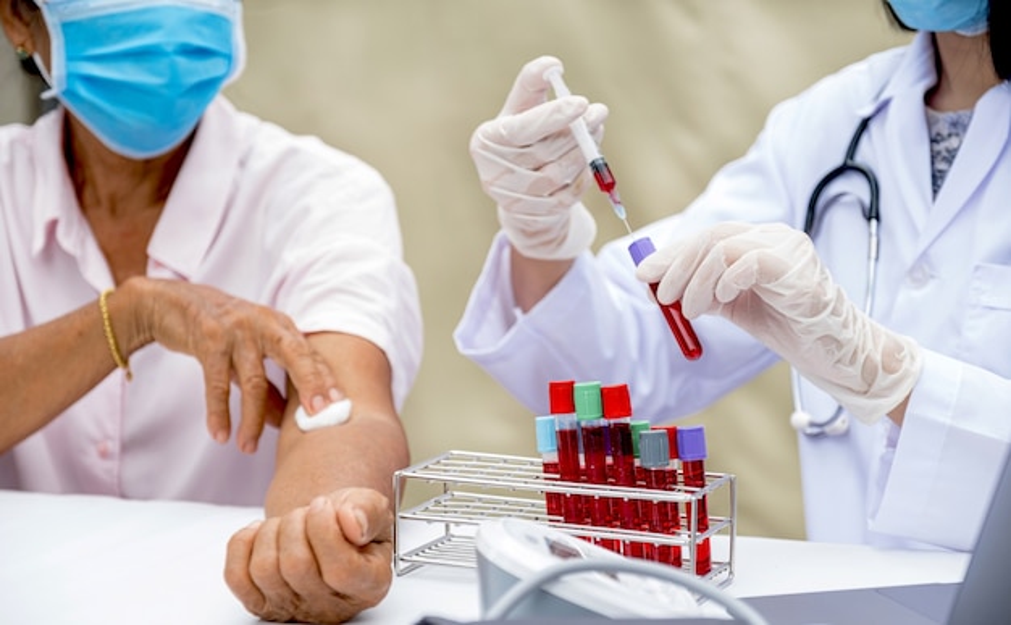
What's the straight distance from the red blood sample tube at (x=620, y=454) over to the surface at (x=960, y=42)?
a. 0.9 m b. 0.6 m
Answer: b. 0.6 m
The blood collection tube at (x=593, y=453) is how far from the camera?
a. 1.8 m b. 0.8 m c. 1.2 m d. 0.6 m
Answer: c. 1.2 m
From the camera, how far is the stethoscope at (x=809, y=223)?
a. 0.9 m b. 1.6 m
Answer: b. 1.6 m
